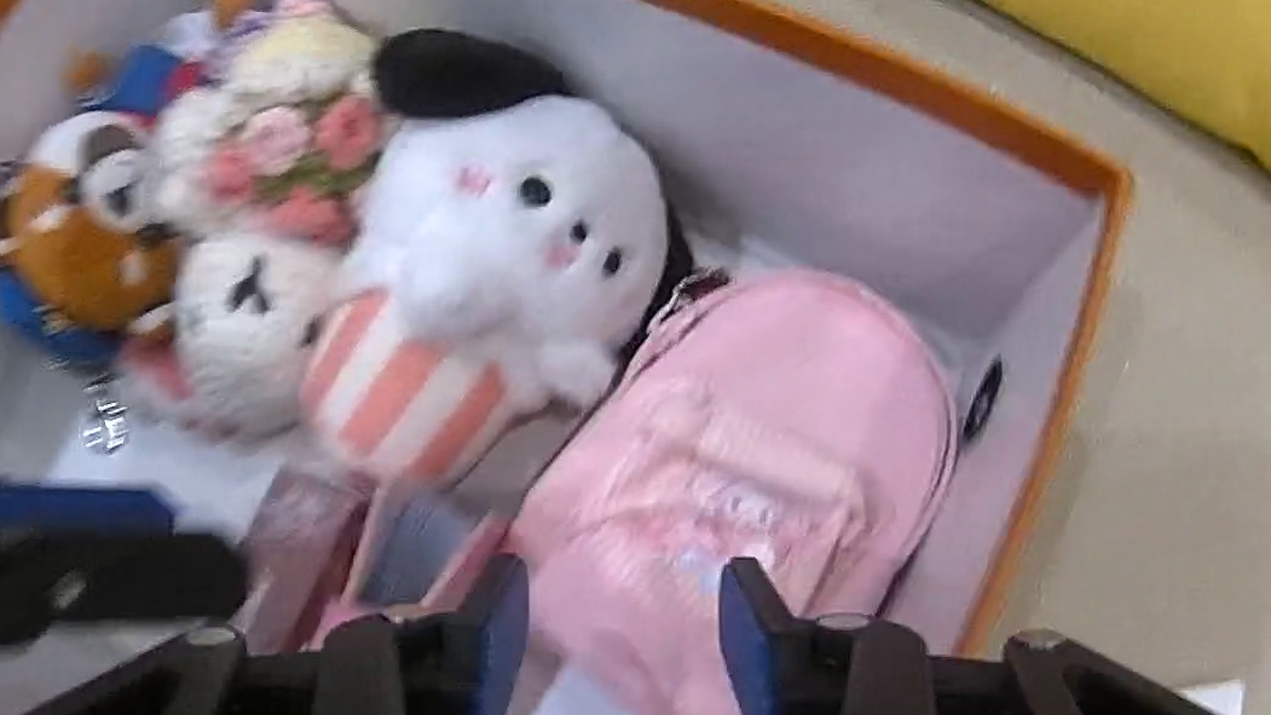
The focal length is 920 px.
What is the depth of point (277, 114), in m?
0.192
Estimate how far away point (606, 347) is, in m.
0.203
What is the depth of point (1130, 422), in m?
0.230
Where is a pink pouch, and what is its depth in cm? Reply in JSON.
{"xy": [776, 425], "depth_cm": 19.5}
